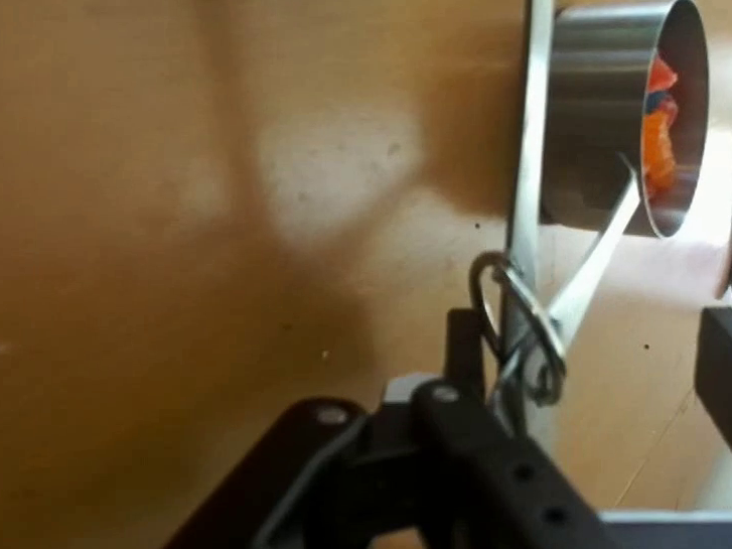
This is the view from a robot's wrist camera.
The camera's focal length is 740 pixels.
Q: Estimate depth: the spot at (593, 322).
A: Its depth is about 26.5 cm.
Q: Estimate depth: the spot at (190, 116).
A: Its depth is about 12.0 cm.
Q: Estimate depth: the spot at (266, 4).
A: Its depth is about 12.9 cm.
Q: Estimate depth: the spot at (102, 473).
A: Its depth is about 11.7 cm.
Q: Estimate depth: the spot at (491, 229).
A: Its depth is about 19.8 cm.
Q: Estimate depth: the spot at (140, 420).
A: Its depth is about 12.1 cm.
